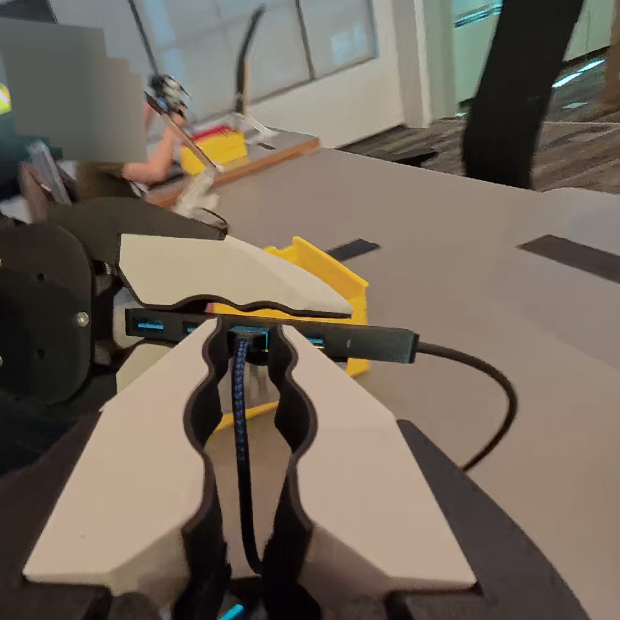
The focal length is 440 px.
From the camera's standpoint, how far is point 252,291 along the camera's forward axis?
6.54 inches

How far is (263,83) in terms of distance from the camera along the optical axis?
5012 millimetres

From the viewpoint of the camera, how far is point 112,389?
167 mm

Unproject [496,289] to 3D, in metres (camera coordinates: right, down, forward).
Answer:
(0.214, -0.016, 0.577)

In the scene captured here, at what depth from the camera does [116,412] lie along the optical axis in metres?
0.087

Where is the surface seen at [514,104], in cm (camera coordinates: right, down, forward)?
(46.3, -46.4, 121.4)

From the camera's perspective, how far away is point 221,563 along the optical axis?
29.5 centimetres

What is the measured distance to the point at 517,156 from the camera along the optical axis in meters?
1.174

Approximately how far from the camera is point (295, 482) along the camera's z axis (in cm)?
7.5

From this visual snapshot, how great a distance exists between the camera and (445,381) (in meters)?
0.443

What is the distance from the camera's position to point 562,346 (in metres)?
0.455

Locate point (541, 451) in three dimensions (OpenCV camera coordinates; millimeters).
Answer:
(169, 111, 348)
